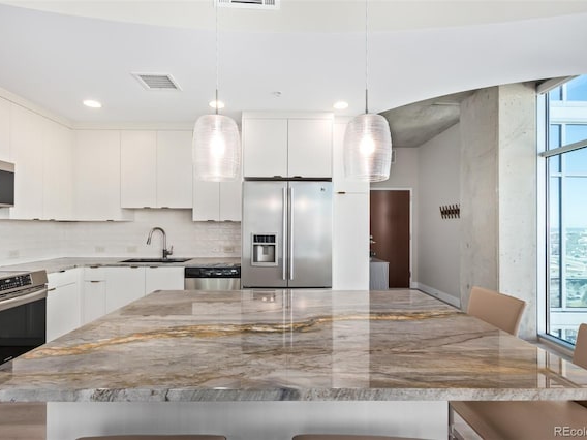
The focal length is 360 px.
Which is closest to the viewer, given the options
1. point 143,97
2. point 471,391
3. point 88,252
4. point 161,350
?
point 471,391

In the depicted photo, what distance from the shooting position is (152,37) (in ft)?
7.27

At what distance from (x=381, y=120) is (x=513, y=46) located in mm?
1423

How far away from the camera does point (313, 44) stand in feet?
7.62

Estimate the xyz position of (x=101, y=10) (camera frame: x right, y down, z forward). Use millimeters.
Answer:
(-1102, -1202, 2045)

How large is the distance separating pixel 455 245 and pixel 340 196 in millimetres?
2982

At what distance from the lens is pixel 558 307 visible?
12.8ft

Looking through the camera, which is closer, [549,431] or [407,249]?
[549,431]

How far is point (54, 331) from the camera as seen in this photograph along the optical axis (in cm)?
326

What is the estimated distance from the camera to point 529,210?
398 cm

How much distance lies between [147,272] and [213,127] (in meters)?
2.54

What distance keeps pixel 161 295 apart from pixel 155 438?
3.28 ft

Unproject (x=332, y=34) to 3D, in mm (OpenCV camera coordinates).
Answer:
(239, -1147, 2215)

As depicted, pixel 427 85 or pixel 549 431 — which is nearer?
pixel 549 431

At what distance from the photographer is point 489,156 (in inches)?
165

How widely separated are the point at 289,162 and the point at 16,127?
254cm

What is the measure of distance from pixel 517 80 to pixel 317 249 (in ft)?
7.26

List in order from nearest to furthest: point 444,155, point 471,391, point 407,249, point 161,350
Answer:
1. point 471,391
2. point 161,350
3. point 444,155
4. point 407,249

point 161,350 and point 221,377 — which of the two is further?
point 161,350

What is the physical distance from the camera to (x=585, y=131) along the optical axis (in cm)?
345

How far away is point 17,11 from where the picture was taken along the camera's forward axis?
1955 millimetres

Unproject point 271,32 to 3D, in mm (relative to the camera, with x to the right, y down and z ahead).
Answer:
(-136, -1143, 2179)

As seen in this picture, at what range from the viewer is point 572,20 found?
2101mm
